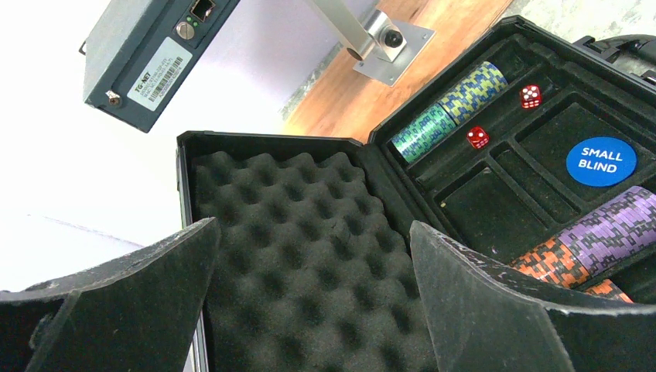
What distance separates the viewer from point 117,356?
0.079 metres

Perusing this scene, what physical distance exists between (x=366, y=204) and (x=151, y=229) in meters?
0.526

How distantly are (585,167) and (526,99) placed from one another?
0.302ft

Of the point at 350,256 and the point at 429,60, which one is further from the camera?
the point at 429,60

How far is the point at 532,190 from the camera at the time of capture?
0.323 metres

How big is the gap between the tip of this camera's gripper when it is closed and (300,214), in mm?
178

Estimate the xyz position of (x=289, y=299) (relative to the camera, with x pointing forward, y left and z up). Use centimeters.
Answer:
(25.3, 2.8, -8.4)

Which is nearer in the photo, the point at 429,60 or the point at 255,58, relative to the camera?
the point at 429,60

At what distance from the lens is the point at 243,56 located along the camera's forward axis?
56.5 cm

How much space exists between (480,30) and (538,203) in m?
0.245

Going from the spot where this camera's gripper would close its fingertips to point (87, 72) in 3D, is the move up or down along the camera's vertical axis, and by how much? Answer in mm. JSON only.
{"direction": "up", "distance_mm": 107}

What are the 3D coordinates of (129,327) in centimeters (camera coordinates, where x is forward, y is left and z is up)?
(8.3, 5.0, -3.5)

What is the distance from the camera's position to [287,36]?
57.7 centimetres

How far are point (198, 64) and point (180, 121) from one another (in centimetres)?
10.5

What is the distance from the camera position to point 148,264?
0.092 metres

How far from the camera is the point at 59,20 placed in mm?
425

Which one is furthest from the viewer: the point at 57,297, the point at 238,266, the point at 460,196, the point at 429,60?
the point at 429,60

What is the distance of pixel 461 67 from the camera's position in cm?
38.2

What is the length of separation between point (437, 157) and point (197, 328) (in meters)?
0.303

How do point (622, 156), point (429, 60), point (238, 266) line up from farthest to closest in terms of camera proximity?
1. point (429, 60)
2. point (622, 156)
3. point (238, 266)

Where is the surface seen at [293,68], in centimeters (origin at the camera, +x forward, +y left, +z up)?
(62.0, 6.2, 22.2)

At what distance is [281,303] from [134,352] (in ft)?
0.553

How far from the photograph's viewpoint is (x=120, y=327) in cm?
8.0

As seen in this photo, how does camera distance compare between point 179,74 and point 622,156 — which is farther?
point 622,156

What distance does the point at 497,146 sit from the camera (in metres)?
0.348

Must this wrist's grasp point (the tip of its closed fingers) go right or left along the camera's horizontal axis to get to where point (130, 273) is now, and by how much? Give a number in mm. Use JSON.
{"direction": "left", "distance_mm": 44}

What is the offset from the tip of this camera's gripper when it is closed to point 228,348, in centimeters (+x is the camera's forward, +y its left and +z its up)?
(6.4, 5.7, -8.6)
